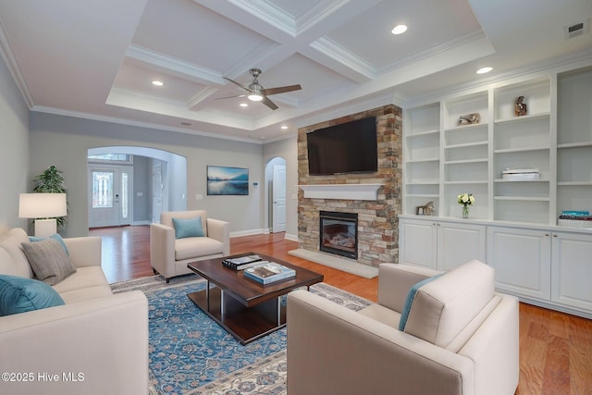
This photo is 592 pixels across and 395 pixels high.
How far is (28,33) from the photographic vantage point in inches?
89.6

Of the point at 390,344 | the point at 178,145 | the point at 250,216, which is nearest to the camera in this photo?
the point at 390,344

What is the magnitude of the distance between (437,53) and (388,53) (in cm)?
54

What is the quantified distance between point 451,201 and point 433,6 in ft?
8.13

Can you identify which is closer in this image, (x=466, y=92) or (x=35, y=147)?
(x=466, y=92)

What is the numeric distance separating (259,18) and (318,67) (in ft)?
4.52

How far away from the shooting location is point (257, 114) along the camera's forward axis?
18.7 ft

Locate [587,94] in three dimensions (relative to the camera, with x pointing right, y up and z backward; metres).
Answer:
(3.05, 1.07, -2.85)

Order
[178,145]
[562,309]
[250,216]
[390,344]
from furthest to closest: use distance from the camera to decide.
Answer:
1. [250,216]
2. [178,145]
3. [562,309]
4. [390,344]

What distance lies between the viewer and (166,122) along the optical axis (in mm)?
5398

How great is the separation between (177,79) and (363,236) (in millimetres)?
3646

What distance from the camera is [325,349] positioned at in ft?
4.22

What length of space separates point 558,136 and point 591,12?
133cm

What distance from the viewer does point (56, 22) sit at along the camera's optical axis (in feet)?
7.02

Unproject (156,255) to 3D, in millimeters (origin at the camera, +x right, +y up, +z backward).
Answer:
(-1889, -791, -3701)

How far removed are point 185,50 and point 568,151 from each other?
4.35 metres

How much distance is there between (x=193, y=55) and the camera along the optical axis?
324 cm

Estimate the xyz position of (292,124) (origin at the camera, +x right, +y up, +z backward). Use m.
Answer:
(-0.07, 1.50, -5.58)

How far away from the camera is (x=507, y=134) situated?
3.37 m

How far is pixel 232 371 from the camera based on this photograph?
1.86m

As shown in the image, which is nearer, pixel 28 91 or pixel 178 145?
pixel 28 91

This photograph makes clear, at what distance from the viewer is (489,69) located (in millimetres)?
3109
